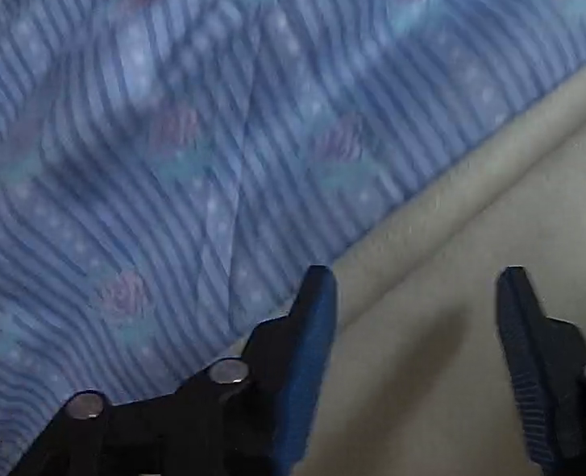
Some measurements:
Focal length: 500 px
Give me the depth of the spot at pixel [528, 320].
Around 91 millimetres

Estimate the camera's range to the spot at pixel [357, 214].
Around 162 millimetres

What's the distance to the spot at pixel [463, 12] from the camera position?
Around 155 millimetres

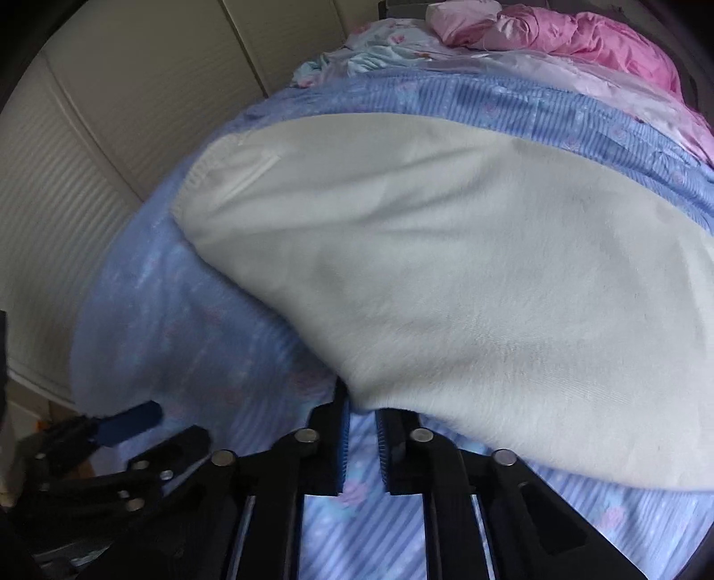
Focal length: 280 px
Give me the depth of the spot at pixel [267, 277].
Around 180 millimetres

Estimate the camera's range to the spot at pixel [269, 276].
Around 179 millimetres

What's the distance to the spot at pixel [156, 213] from the camera position?
Around 373 millimetres

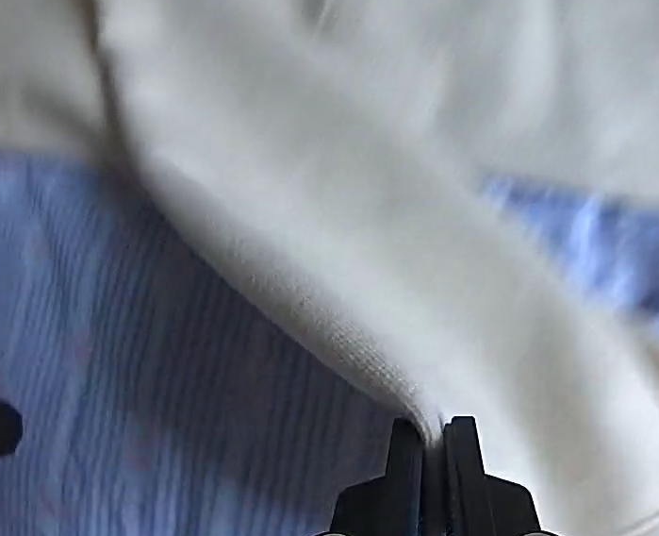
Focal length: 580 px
Give me the depth of the spot at pixel [639, 262].
Around 230 millimetres

Estimate the camera's range to the spot at pixel [238, 385].
Around 259 millimetres

What's the distance to the spot at pixel [515, 49] from the camera position?
Around 272 millimetres

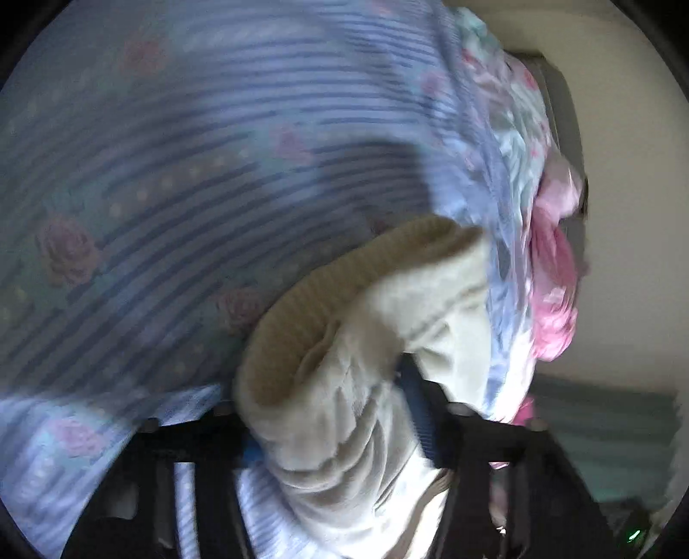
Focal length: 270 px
Give me the depth of the spot at pixel [243, 92].
Around 65 millimetres

Estimate the camera's range to the spot at pixel [305, 129].
Around 85 millimetres

What's the distance to the spot at pixel [229, 102] from the camera position?
Around 63 millimetres

